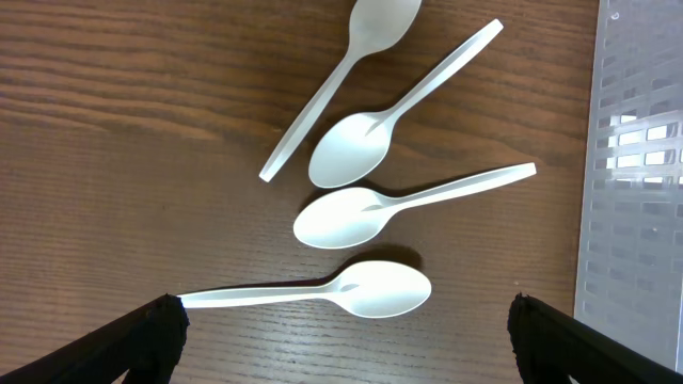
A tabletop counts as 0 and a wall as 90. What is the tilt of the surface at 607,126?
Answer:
83 deg
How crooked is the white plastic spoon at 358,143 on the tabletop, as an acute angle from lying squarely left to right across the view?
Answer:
45 deg
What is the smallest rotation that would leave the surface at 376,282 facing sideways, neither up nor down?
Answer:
80 deg
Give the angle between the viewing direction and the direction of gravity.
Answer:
2 deg
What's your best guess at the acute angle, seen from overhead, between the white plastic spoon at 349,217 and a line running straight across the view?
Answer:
14 deg
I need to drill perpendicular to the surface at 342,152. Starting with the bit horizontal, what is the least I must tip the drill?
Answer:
82 deg
